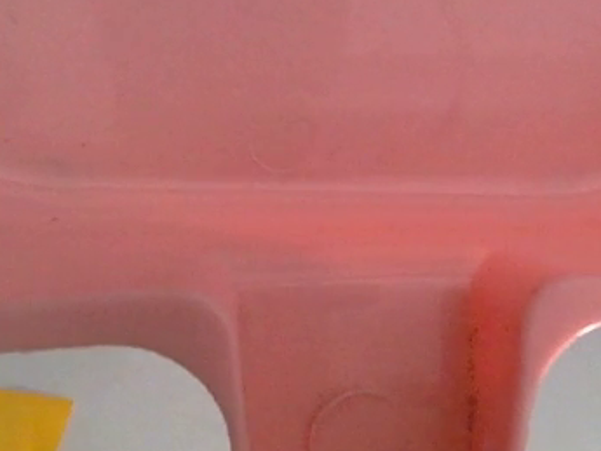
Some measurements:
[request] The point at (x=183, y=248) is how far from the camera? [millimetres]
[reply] Measured from the camera, the point at (x=183, y=248) is 68 millimetres away.
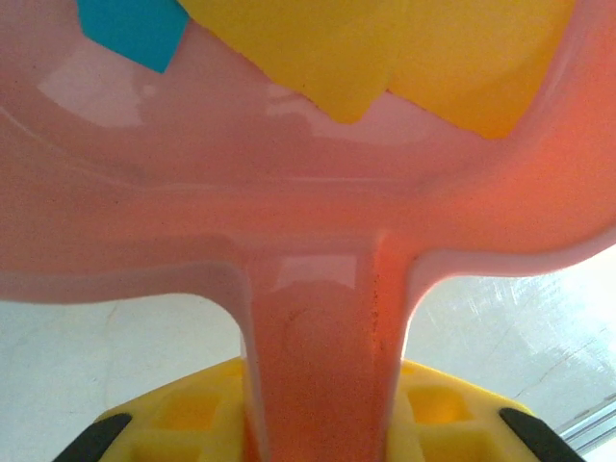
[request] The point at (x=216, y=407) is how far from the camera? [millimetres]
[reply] Measured from the camera, the point at (x=216, y=407) is 68 millimetres away.
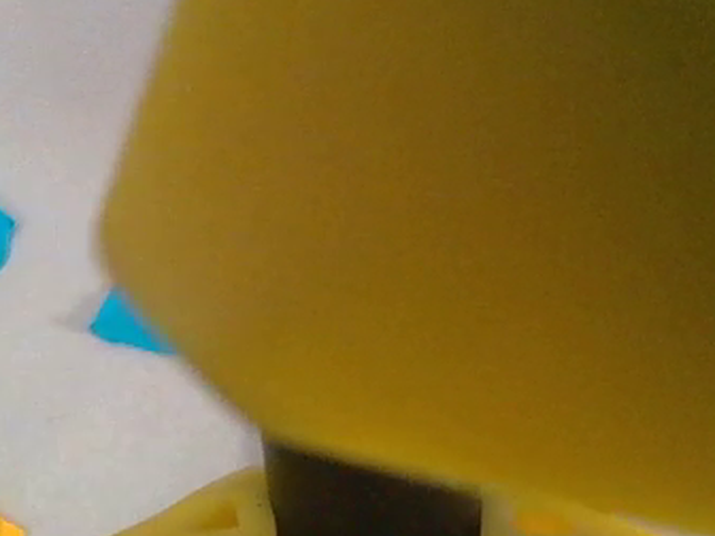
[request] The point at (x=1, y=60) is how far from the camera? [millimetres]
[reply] Measured from the camera, the point at (x=1, y=60) is 237 millimetres away.
